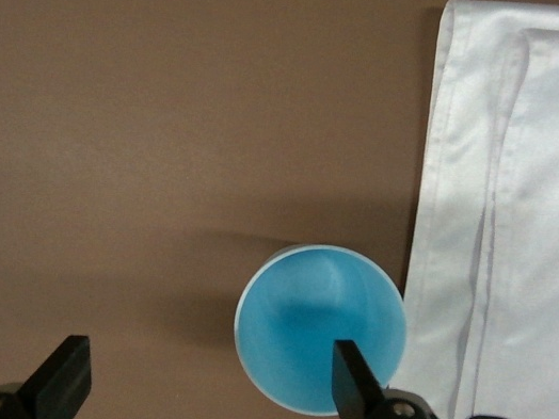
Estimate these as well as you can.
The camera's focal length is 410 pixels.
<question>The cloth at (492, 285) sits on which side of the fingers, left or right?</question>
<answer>Right.</answer>
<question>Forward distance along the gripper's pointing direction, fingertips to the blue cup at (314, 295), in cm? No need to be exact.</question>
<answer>10 cm.</answer>
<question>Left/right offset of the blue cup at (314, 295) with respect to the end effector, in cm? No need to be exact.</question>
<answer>6 cm right.</answer>
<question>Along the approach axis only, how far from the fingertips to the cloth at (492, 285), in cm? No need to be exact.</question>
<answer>9 cm.</answer>
